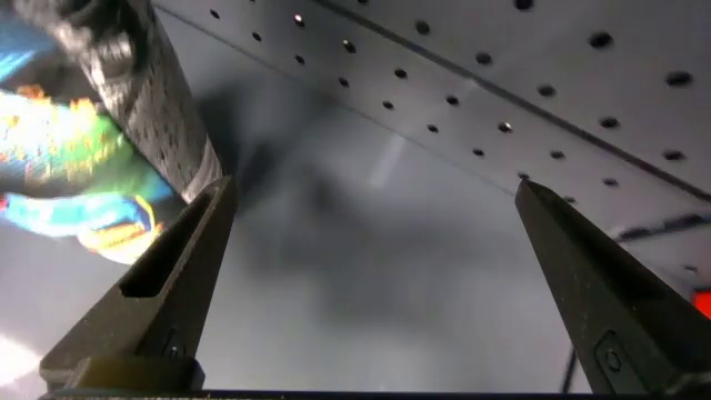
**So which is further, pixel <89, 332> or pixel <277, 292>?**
That's pixel <277, 292>.

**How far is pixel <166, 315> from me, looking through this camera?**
I'd say 7.3 cm.

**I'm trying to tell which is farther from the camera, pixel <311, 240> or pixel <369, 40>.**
Pixel <311, 240> is the more distant one.

